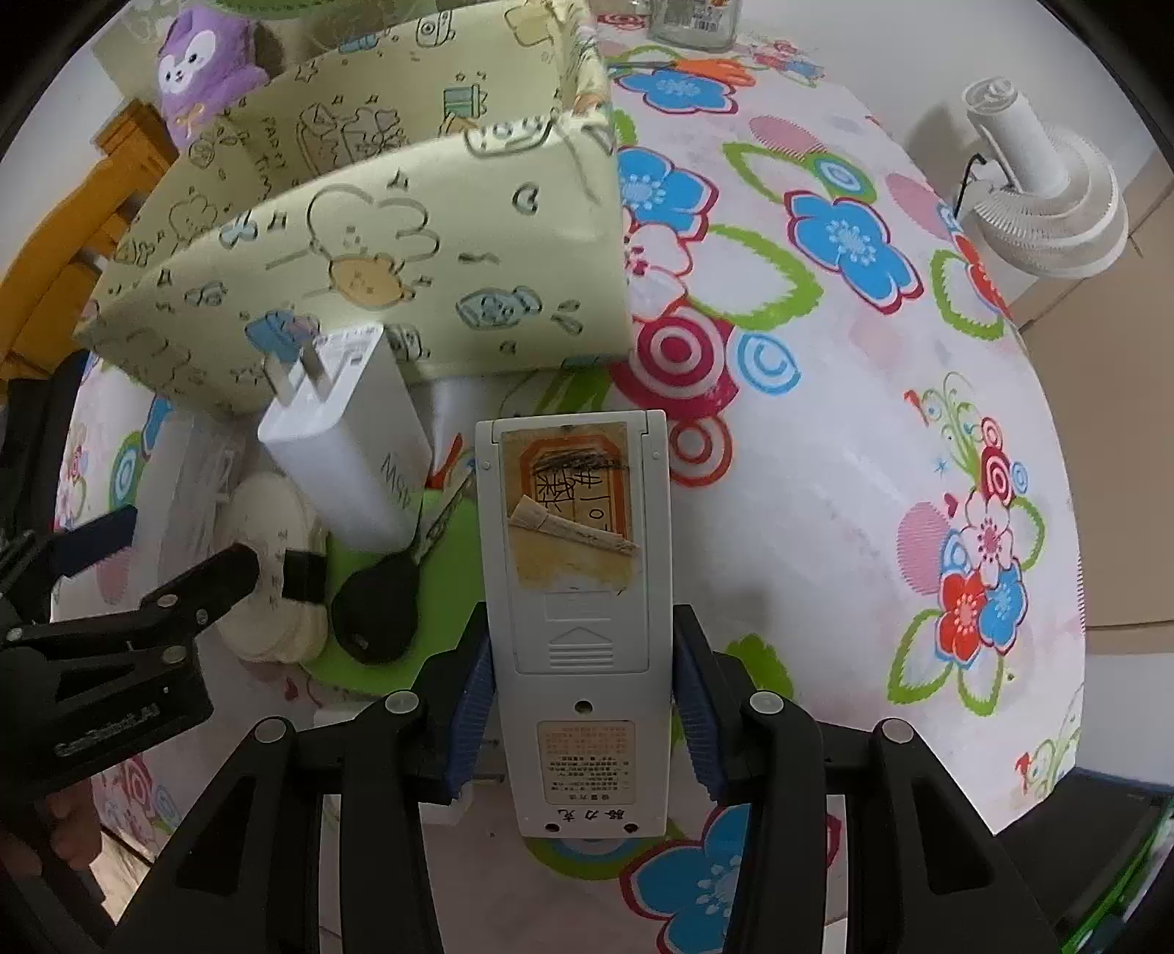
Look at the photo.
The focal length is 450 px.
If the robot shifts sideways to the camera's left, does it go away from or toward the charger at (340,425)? Toward.
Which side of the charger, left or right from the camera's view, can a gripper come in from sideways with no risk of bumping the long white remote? Left.
